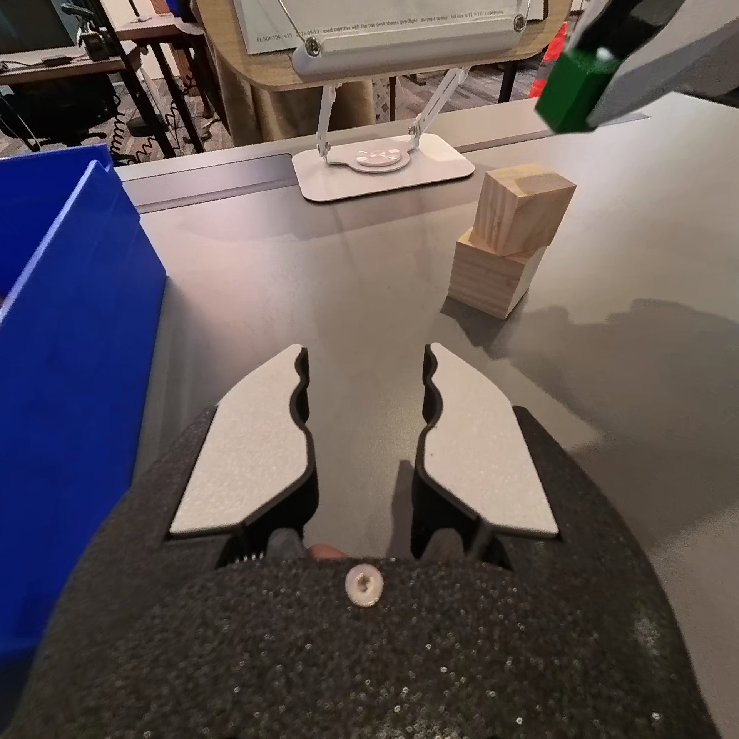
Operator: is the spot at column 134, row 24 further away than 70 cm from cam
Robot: Yes
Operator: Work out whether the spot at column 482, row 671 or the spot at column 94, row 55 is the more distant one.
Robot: The spot at column 94, row 55
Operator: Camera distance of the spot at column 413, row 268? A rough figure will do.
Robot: 29 cm
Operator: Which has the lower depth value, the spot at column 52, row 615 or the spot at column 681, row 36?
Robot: The spot at column 52, row 615
